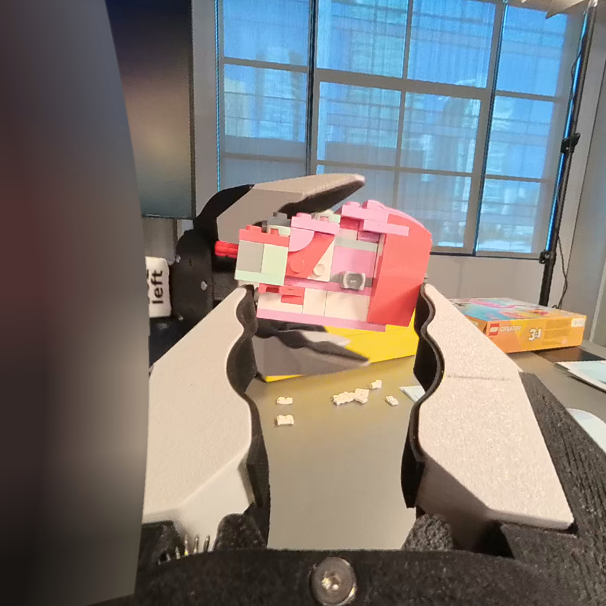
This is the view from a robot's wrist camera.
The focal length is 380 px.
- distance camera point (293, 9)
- 297.0 cm
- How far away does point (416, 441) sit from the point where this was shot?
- 7.2 cm
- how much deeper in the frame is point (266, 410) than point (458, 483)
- 34.2 cm
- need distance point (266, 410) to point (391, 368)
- 21.7 cm
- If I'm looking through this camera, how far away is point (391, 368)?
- 54.0 cm
